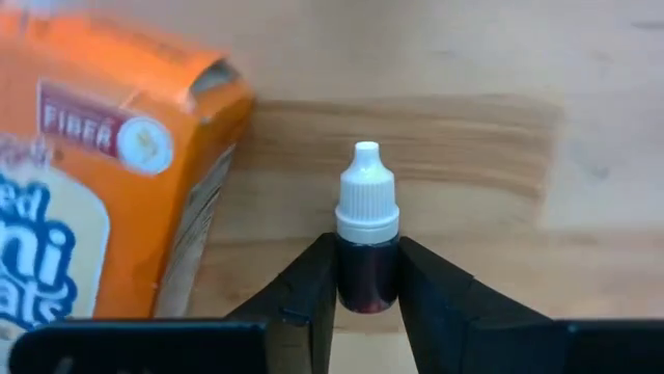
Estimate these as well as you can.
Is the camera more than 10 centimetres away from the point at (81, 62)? no
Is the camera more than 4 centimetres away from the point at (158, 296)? yes
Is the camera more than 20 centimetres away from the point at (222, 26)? no
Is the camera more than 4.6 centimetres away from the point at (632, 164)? yes
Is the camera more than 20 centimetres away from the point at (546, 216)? no
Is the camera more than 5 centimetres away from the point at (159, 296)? yes
